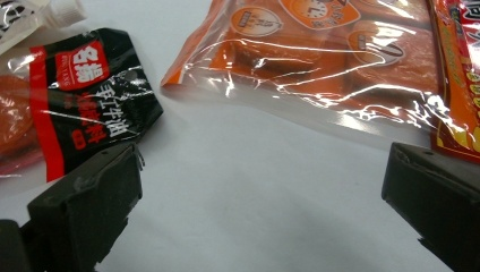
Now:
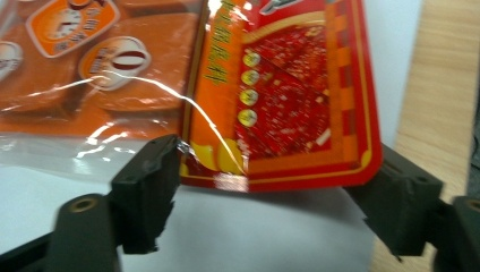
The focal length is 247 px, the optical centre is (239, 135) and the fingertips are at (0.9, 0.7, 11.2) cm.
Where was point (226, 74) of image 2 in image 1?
[460, 81]
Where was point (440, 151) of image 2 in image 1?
out of view
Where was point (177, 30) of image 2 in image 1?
[420, 39]
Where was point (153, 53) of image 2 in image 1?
[406, 50]
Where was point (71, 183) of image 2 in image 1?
[314, 132]
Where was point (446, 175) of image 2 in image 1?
out of view
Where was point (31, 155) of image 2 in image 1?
[279, 100]
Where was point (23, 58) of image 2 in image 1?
[283, 23]
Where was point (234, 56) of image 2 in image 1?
[461, 71]
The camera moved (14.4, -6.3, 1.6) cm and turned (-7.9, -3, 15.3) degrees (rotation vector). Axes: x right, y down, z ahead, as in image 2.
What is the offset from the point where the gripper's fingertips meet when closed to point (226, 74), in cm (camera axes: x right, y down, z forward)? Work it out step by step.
Match in image 1: (460, 81)
Lens distortion: small
With the camera's turn undone = (460, 81) rotated by (7.9, 3, -15.3) degrees = (469, -25)
Shift in x = 469 - 226 = 243 px
Pixels from centre = 469 - 239 = 230 px
Depth = (focal length * move right - pixels from centre * move ahead) / shift = (247 * 14.4 - 230 * 1.6) / 243 = (3556.8 - 368) / 243 = 3188.8 / 243 = 13.1 cm
Right of the camera = (x - centre x) * depth / focal length = (226 - 239) * 13.1 / 247 = -0.7 cm
Down from the camera = (y - centre y) * depth / focal length = (74 - 135) * 13.1 / 247 = -3.2 cm
From the fingertips = (right, down, depth) - fingertips = (-0.7, -3.2, 13.1) - (0.9, 0.7, 11.2) = (-1.6, -3.9, 1.9) cm
Between the fingers? no
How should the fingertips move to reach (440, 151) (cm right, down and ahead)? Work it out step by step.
Match in image 1: out of view, so can't triangulate
Depth by eye ≈ 12.6 cm
Right of the camera = (x - centre x) * depth / focal length = (440 - 239) * 12.6 / 247 = 10.3 cm
Down from the camera = (y - centre y) * depth / focal length = (151 - 135) * 12.6 / 247 = 0.8 cm
From the fingertips = (right, down, depth) - fingertips = (10.3, 0.8, 12.6) - (0.9, 0.7, 11.2) = (9.4, 0.1, 1.4) cm
Between the fingers? no
